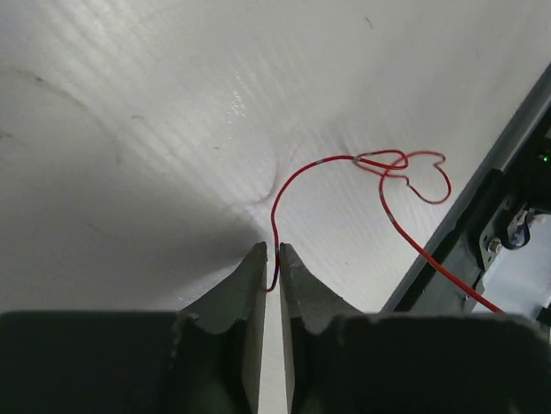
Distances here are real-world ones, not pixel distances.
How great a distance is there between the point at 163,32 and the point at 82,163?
44 millimetres

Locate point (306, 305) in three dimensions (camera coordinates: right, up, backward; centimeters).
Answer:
(0.7, -2.3, -8.0)

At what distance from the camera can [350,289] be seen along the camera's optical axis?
0.212 m

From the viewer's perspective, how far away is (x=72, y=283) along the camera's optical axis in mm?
107

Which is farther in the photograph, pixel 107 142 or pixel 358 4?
pixel 358 4

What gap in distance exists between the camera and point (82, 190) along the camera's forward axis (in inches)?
3.96

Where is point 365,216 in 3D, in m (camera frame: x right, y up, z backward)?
(0.051, -0.006, -0.196)

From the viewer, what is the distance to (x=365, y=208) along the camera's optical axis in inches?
7.62

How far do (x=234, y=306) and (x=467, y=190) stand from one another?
259 millimetres

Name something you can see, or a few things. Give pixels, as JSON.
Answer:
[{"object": "red wire", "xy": [281, 192]}]

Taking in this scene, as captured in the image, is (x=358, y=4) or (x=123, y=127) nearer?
(x=123, y=127)

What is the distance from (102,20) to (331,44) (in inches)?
3.39

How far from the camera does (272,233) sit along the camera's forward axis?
15.5 cm

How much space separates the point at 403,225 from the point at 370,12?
5.15 inches

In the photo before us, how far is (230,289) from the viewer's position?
9.2 cm

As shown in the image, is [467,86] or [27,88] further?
[467,86]

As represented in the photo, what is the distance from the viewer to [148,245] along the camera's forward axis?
0.119m

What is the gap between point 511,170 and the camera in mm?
308
